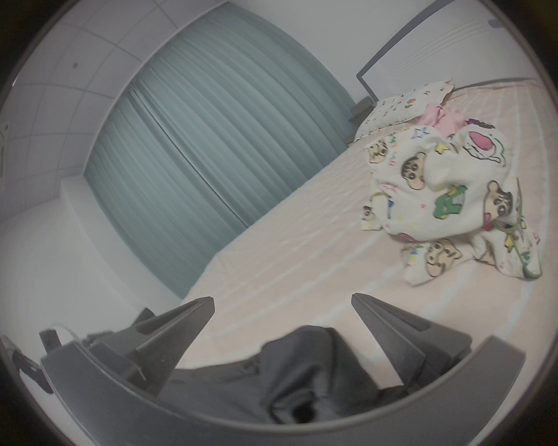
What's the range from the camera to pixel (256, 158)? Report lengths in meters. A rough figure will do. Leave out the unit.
1.37
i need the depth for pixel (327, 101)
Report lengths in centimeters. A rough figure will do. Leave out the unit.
122
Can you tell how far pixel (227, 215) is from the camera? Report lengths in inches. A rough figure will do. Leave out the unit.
61
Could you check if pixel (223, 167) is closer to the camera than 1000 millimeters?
no
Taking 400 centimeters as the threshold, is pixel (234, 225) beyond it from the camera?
no
